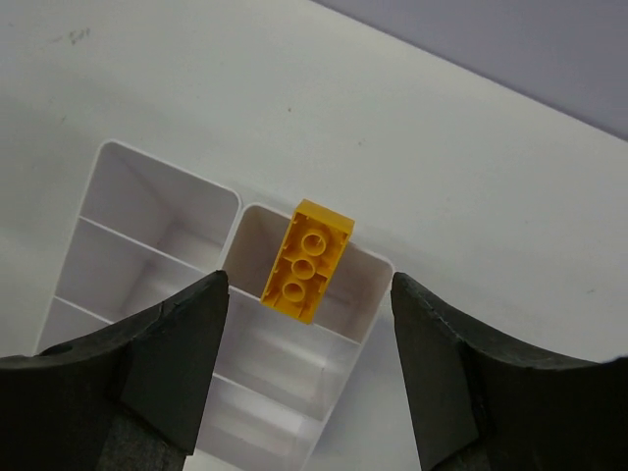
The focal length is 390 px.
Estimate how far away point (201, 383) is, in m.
0.118
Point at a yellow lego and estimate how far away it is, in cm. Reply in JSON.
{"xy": [307, 260], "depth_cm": 20.2}
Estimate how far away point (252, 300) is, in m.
0.228
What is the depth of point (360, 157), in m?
0.389
